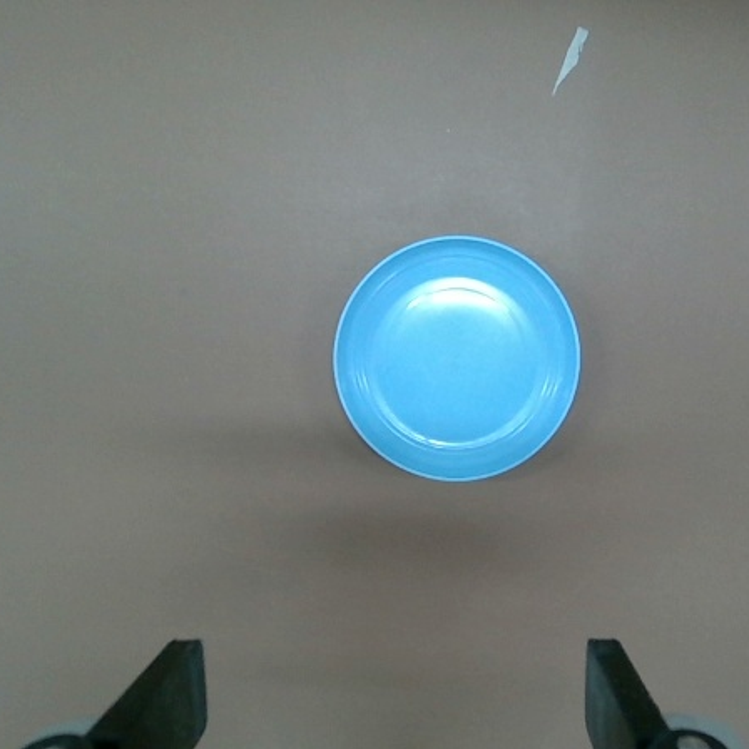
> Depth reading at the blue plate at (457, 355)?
Around 53.9 cm.
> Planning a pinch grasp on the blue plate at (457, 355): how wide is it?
That'd be about 19.7 cm.
